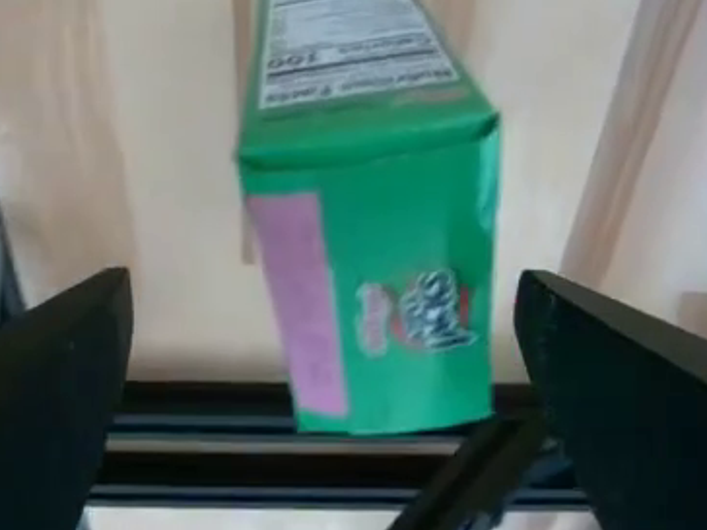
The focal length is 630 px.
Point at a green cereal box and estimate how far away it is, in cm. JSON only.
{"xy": [377, 206], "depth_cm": 9.6}
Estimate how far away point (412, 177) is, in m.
0.093
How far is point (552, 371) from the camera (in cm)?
9.8
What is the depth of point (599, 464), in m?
0.084
